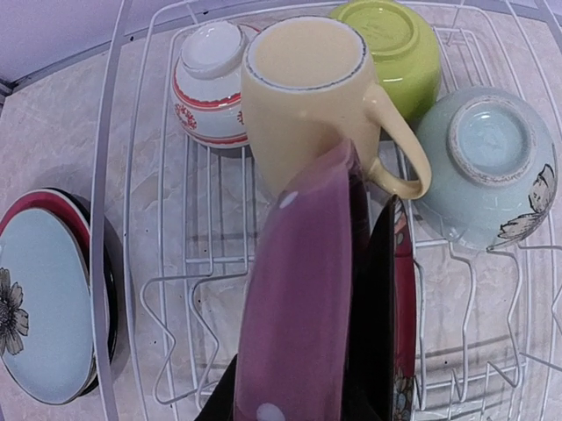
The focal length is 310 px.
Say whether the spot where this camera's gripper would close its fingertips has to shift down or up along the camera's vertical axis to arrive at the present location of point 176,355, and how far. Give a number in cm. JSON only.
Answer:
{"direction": "down", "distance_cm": 7.7}

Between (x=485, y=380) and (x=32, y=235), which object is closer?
(x=485, y=380)

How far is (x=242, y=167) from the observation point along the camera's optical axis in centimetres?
25.1

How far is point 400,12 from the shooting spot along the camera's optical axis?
18.2cm

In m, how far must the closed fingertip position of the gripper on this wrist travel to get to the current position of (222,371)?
0.17

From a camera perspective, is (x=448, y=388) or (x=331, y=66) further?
(x=448, y=388)

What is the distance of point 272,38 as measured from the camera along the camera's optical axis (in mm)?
129

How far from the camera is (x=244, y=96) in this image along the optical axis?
0.14m

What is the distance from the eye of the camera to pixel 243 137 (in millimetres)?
224

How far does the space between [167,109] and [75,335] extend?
23.6cm

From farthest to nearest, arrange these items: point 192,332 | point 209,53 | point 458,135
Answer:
1. point 192,332
2. point 209,53
3. point 458,135

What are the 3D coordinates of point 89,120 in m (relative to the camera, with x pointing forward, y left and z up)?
(0.296, 0.219, 0.103)

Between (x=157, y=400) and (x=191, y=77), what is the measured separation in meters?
0.28

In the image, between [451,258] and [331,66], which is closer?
[331,66]

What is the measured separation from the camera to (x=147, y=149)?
276 mm

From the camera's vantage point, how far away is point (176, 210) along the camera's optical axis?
0.26 metres

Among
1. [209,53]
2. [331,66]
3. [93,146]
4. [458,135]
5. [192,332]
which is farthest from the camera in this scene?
[93,146]

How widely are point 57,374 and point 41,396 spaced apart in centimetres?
3.3

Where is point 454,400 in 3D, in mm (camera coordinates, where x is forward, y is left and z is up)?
(203, -148, -162)

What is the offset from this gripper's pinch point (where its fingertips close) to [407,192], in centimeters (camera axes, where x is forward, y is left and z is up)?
(6.9, -6.9, 6.1)

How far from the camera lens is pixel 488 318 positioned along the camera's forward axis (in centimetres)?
21.0

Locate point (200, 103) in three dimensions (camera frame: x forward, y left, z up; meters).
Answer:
(0.204, 0.057, 0.076)

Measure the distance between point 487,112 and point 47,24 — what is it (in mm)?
477

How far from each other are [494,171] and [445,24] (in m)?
0.22

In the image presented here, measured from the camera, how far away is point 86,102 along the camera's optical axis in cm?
30.2

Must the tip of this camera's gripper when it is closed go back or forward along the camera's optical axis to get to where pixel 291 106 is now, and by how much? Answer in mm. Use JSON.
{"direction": "forward", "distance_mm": 29}

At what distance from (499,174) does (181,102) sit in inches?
8.41
